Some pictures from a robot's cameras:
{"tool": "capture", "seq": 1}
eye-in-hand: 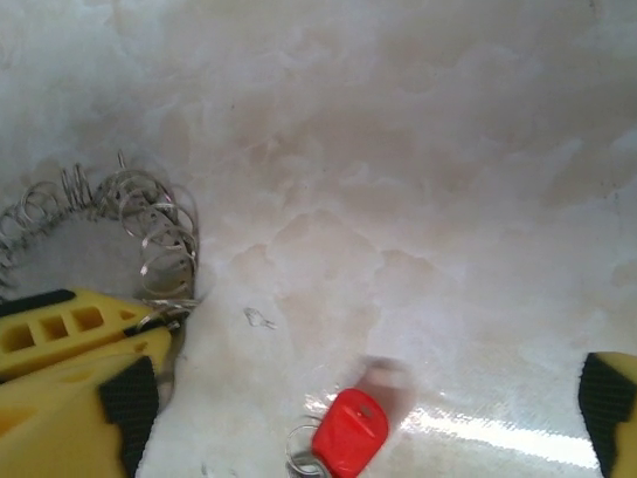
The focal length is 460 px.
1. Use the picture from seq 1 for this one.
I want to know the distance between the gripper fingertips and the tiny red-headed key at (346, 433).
3.2 inches
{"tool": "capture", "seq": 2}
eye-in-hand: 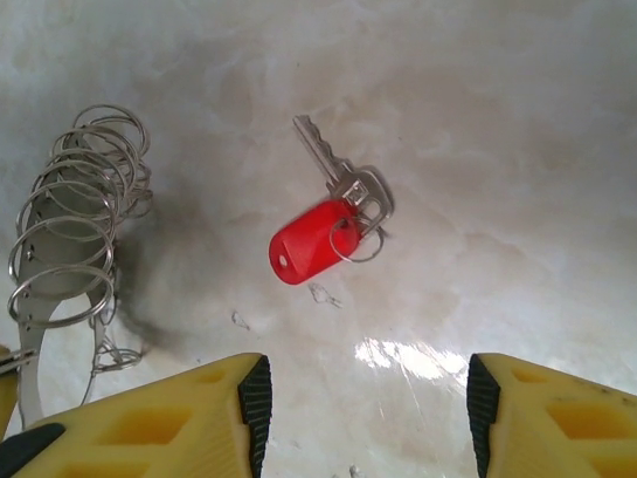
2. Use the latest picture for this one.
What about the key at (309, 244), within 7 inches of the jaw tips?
yes
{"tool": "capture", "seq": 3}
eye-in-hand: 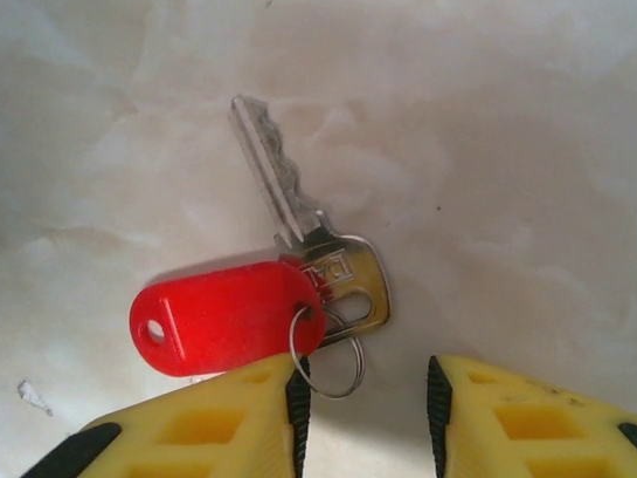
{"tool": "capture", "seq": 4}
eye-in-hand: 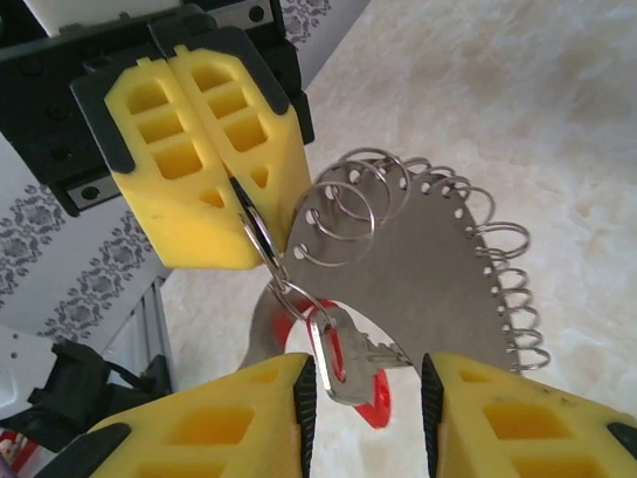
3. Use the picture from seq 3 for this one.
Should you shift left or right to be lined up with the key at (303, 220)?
left
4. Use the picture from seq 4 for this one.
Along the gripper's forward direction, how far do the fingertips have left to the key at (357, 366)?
1.0 inches
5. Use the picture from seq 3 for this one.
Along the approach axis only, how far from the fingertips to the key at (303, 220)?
0.6 inches
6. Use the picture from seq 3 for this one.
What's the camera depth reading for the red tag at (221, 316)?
3.9 inches
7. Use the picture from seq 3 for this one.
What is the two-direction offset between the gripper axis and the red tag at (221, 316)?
left by 1.2 inches; up by 0.3 inches
